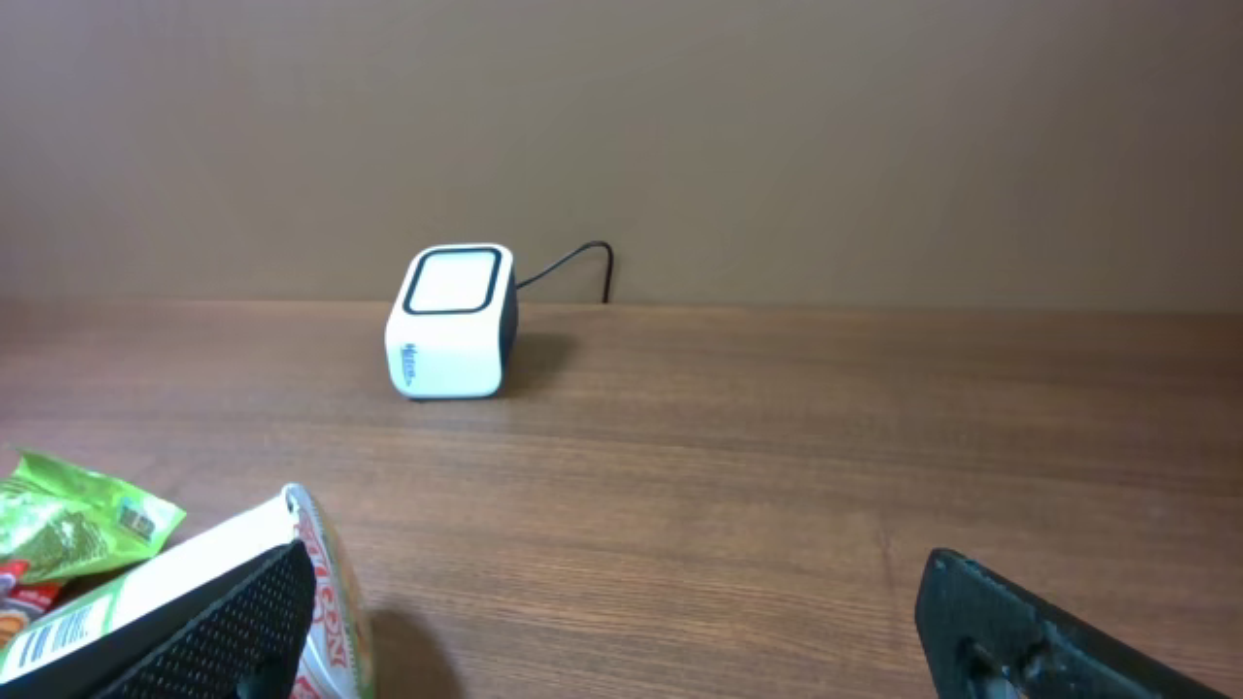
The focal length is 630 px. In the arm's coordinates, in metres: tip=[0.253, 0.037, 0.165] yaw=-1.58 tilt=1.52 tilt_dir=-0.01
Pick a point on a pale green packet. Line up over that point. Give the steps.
Pale green packet: at (84, 525)
Spot straight below the gripper: below the picture
Error right in the picture ≈ -0.294 m
Error up in the picture ≈ 0.182 m
Picture right, in the arm's axes = (cos(yaw), sin(yaw)) = (cos(-1.58), sin(-1.58)) = (-0.009, -1.000)
Picture up, in the arm's axes = (-sin(yaw), cos(yaw)) = (1.000, -0.009)
Move = error right * picture right + error up * picture up = -0.294 * (-0.009, -1.000) + 0.182 * (1.000, -0.009) = (0.185, 0.292) m
Target = tip + move = (0.253, 0.037) + (0.185, 0.292) = (0.438, 0.329) m
Distance to move = sqrt(0.185^2 + 0.292^2) = 0.346 m
Lined up already (within 0.02 m)? 0.346 >= 0.02, so no
